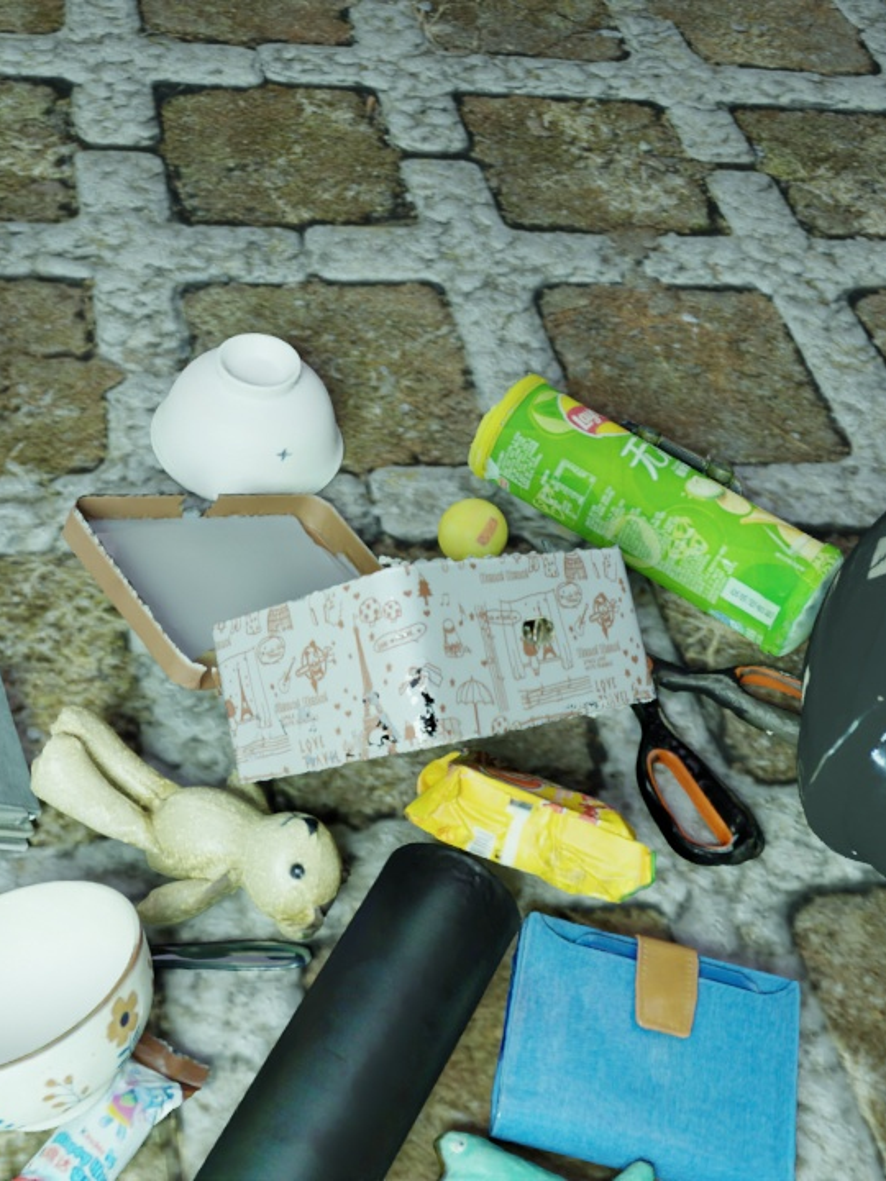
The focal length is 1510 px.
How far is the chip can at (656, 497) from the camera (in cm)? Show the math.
Edges: (488, 412), (819, 610)
Real size across the line of sight ≈ 22.6 cm
Size in the image = √((819 - 488)² + (610 - 412)²) = 386 px
Distance from the camera = focal length × real size / size in the image = 1510 × 22.6 / 386 = 88.4 cm
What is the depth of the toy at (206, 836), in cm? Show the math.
Edges: (31, 769), (330, 906)
Real size across the line of sight ≈ 15.3 cm
Size in the image = √((330 - 31)² + (906 - 769)²) = 329 px
Distance from the camera = focal length × real size / size in the image = 1510 × 15.3 / 329 = 70.2 cm
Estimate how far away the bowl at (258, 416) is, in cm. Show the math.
Edges: (150, 439), (343, 441)
Real size across the line of sight ≈ 11.5 cm
Size in the image = √((343 - 150)² + (441 - 439)²) = 193 px
Distance from the camera = focal length × real size / size in the image = 1510 × 11.5 / 193 = 90.0 cm
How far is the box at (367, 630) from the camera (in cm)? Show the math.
Edges: (106, 597), (633, 597)
Real size across the line of sight ≈ 25.9 cm
Size in the image = 633 - 106 = 527 px
Distance from the camera = focal length × real size / size in the image = 1510 × 25.9 / 527 = 74.2 cm
